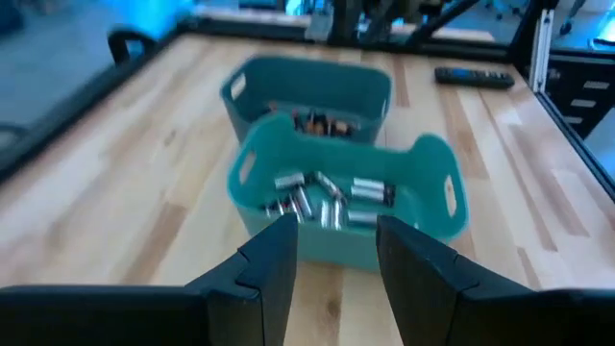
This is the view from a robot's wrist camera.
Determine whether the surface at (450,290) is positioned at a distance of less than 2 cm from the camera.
Nope
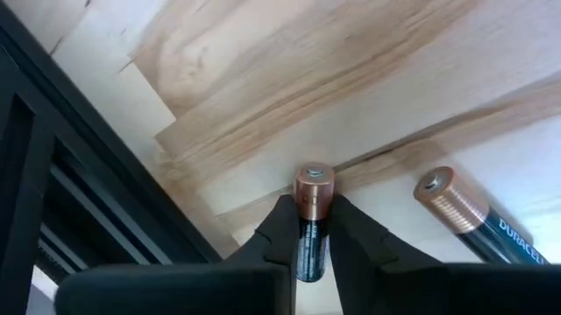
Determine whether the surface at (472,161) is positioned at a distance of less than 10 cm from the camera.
Yep
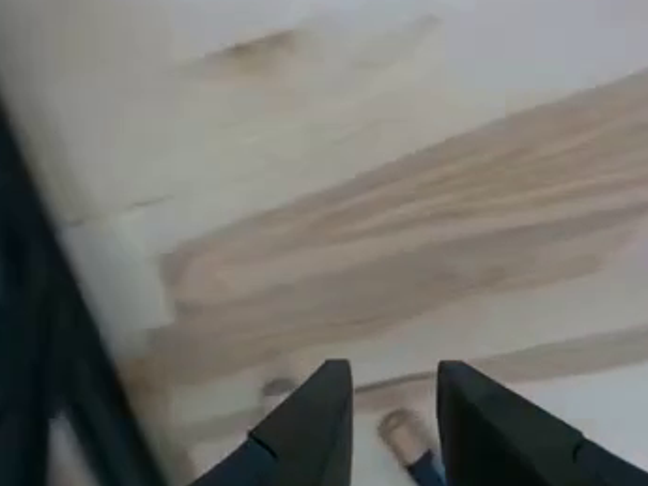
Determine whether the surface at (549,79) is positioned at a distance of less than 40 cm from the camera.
Yep
